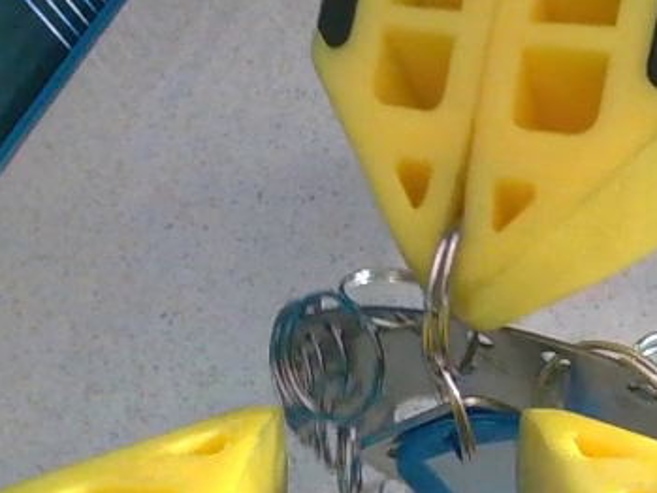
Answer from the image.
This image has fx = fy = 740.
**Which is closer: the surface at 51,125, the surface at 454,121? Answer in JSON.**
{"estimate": "surface at 454,121"}

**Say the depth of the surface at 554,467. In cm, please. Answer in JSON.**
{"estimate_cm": 8}

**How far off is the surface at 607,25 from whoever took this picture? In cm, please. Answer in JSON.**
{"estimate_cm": 9}

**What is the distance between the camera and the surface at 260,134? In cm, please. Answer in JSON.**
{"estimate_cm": 58}

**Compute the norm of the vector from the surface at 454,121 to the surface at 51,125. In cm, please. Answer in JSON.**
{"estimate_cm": 68}

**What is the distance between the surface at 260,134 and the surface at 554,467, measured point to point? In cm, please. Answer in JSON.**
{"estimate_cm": 53}

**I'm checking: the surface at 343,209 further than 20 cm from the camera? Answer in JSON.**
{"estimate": true}

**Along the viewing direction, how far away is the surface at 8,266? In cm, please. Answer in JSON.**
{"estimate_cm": 61}

